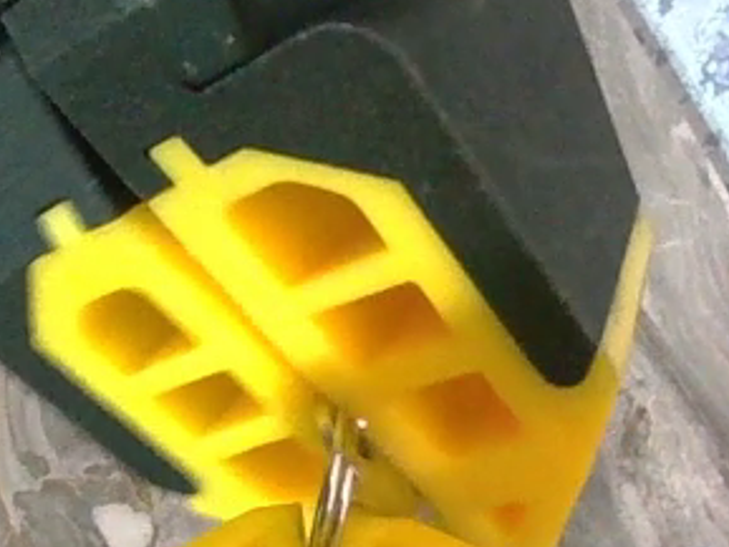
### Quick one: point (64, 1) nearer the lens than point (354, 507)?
yes

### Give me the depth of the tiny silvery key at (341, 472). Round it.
about 9 cm

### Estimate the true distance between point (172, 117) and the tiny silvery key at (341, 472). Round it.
about 4 cm

